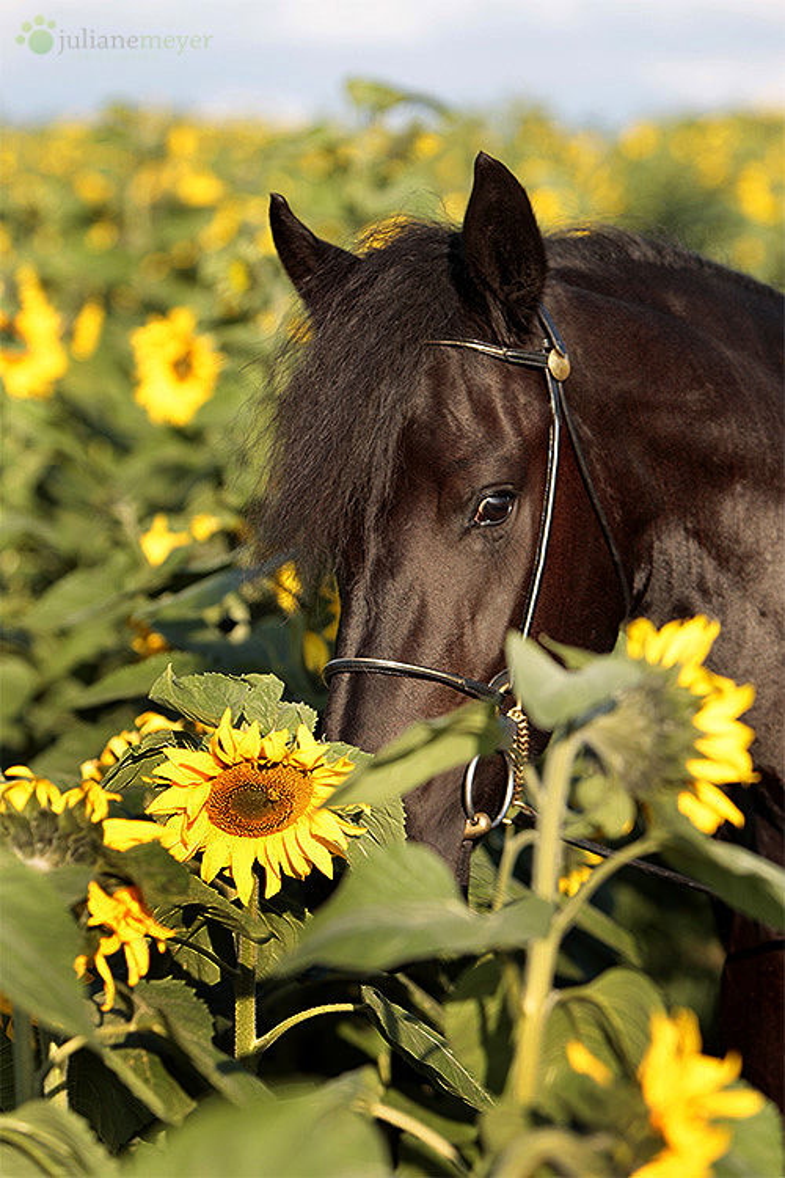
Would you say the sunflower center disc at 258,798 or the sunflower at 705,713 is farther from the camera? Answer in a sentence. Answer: Of the sunflower center disc at 258,798 and the sunflower at 705,713, the one farther from the camera is the sunflower center disc.
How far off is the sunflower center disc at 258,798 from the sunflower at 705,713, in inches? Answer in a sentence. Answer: Measured in 3D, the distance from the sunflower at 705,713 to the sunflower center disc at 258,798 is 16.7 in.
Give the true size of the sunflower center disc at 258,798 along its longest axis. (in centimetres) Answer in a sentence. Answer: A ruler laid along the sunflower center disc at 258,798 would read about 8.9 cm.
